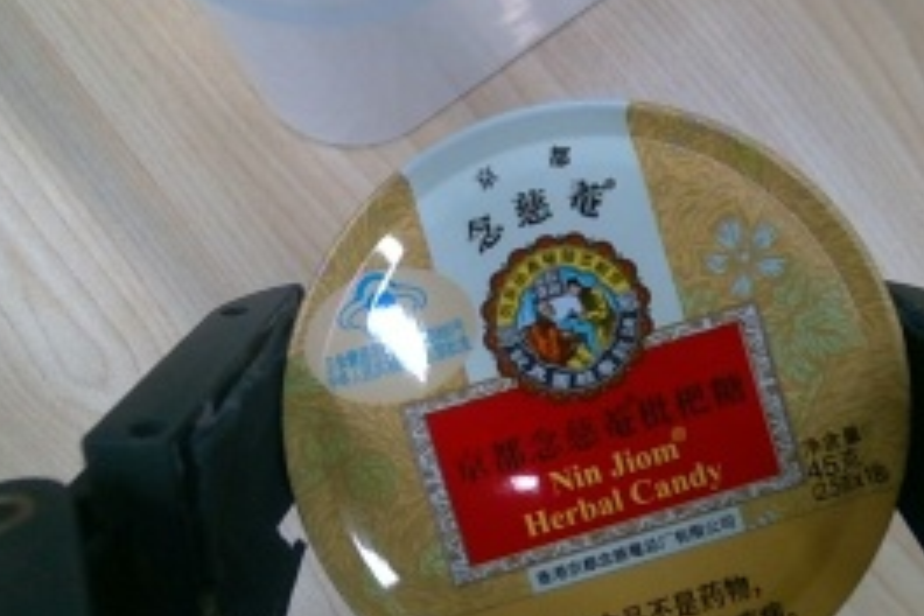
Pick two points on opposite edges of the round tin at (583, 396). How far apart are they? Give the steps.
True span ≈ 6.6 cm
Edge pixels: (288, 401), (904, 391)
Span in pixels = √((904 − 288)² + (401 − 391)²) = 616 px
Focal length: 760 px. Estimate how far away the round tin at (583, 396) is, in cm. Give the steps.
Distance from the camera = focal length × true span / span in pixels = 760 × 6.6 / 616 = 8.1 cm
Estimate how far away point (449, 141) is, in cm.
8.0
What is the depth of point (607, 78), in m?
0.214
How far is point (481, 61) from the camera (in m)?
0.209
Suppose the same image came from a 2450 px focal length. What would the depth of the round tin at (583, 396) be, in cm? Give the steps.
Distance from the camera = focal length × true span / span in pixels = 2450 × 6.6 / 616 = 26.2 cm
